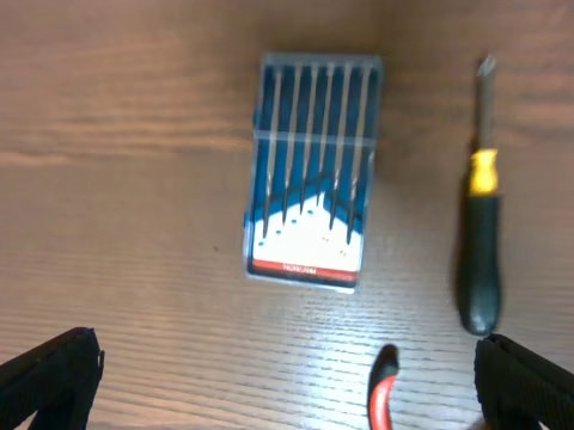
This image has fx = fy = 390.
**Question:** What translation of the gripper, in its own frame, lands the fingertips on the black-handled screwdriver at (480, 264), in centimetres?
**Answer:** 10.4 to the right; 4.4 down; 10.7 forward

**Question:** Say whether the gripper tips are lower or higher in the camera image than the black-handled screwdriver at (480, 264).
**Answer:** lower

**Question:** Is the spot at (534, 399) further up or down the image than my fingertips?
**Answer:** down

